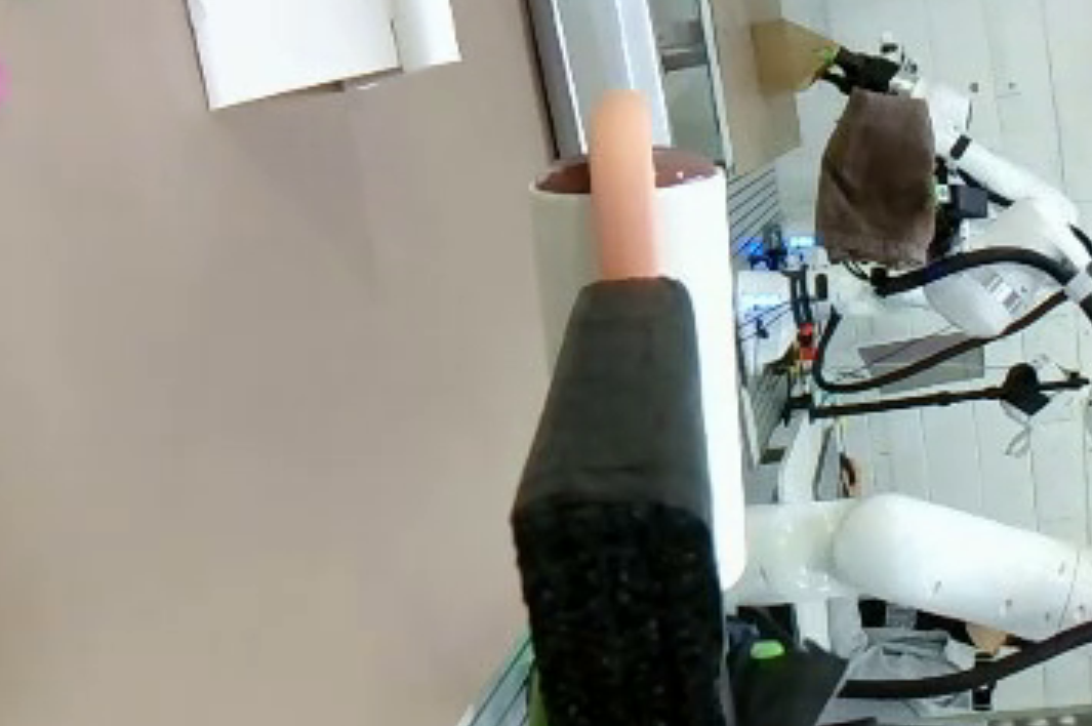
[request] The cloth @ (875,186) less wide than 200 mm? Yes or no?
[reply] Yes
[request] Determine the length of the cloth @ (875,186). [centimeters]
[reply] 16.0 cm
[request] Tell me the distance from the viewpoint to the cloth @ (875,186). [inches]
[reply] 39.4 in
